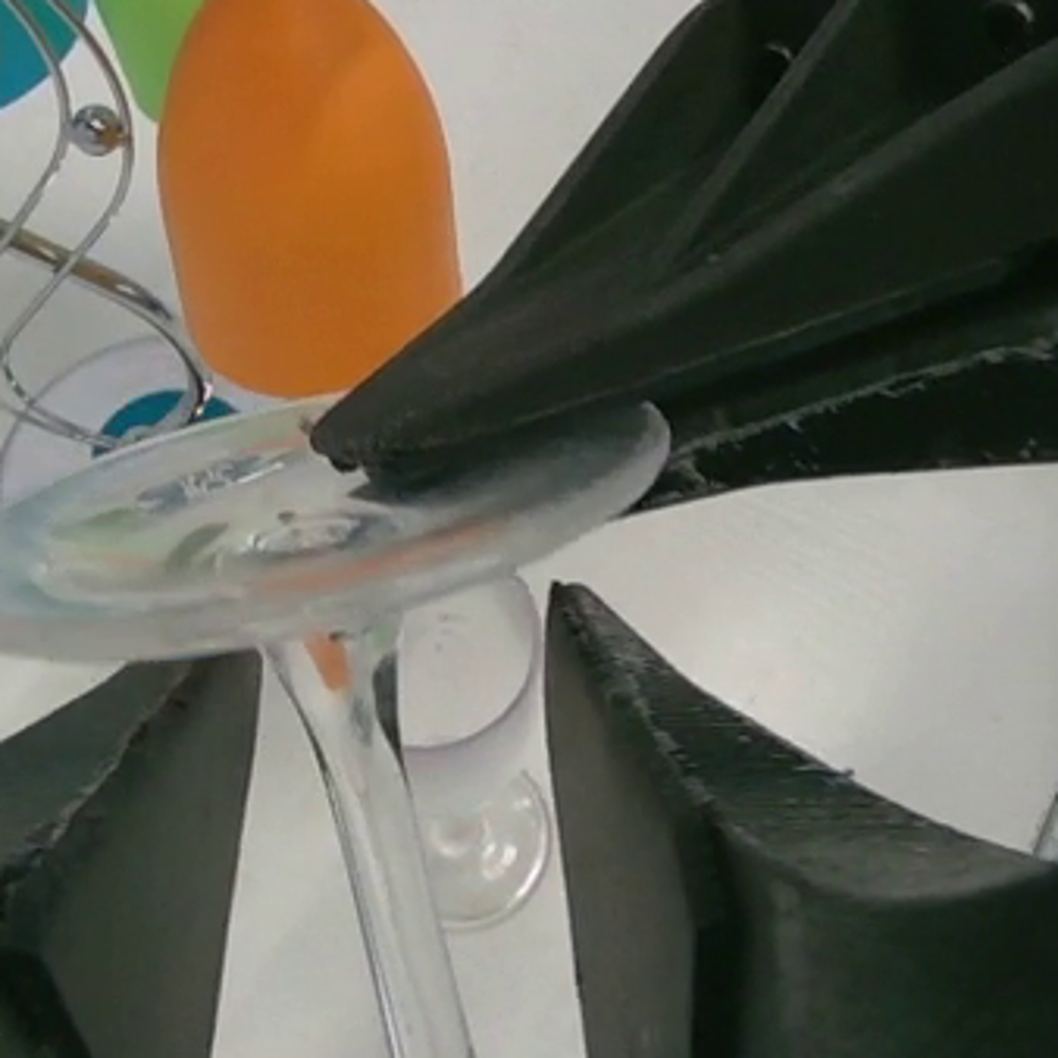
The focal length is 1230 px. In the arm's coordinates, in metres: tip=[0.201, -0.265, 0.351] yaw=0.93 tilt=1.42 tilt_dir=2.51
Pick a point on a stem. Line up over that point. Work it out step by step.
Stem: at (330, 674)
Where the gripper would land: (406, 608)
Offset right in the image ≈ -0.006 m
Offset up in the image ≈ -0.019 m
Image right, in the arm's axes = (cos(yaw), sin(yaw)) = (cos(0.93), sin(0.93)) = (0.598, 0.802)
Image up, in the arm's axes = (-sin(yaw), cos(yaw)) = (-0.802, 0.598)
Move = offset right · image right + offset up · image up = -0.006 · (0.598, 0.802) + (-0.019) · (-0.802, 0.598) = (0.012, -0.016) m
Target = tip + move = (0.201, -0.265) + (0.012, -0.016) = (0.213, -0.281) m
Length of the move = √(0.012² + (-0.016)²) = 0.02000 m
Already lined up (within 0.02 m)? 0.02000 ≥ 0.02, so no
